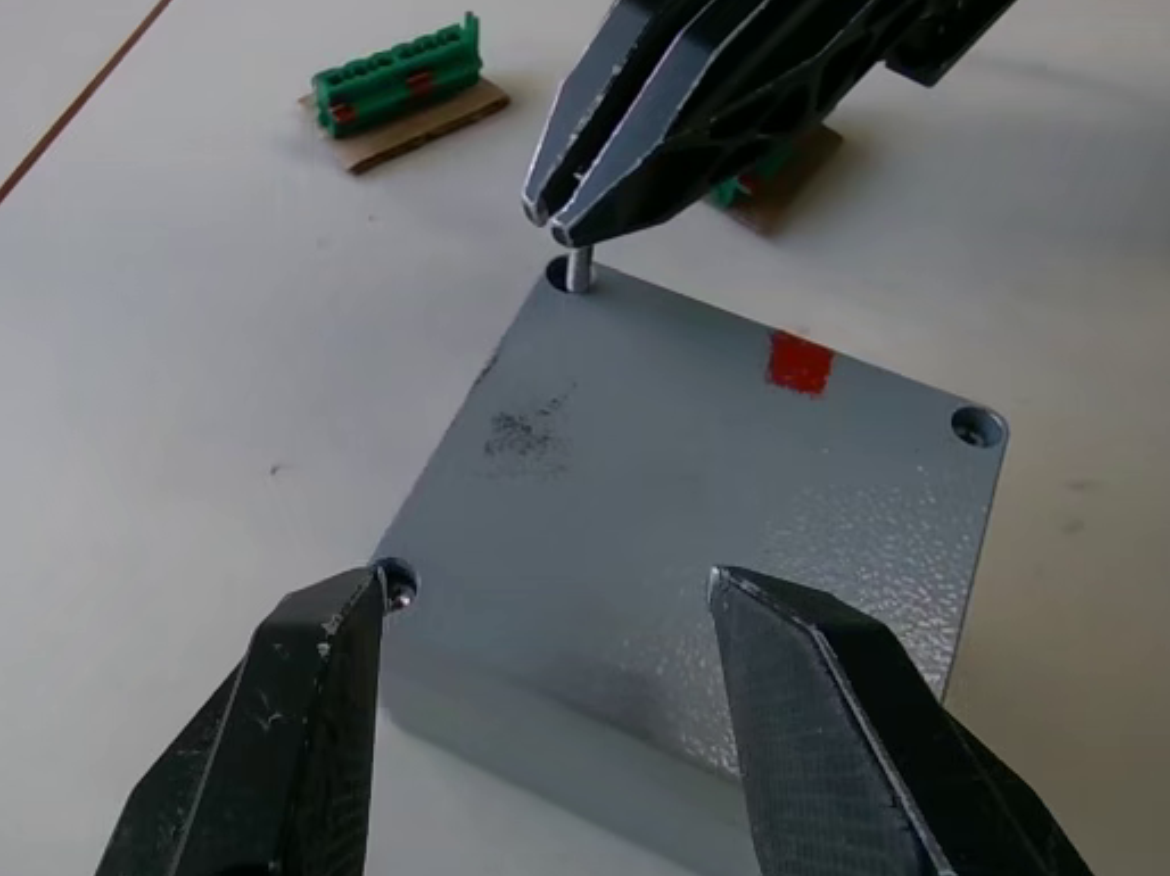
The distance from the camera to the green terminal block located at (360, 94) comes out to 228 mm.
From one end to the other, the green terminal block located at (360, 94) is roughly 46 mm.
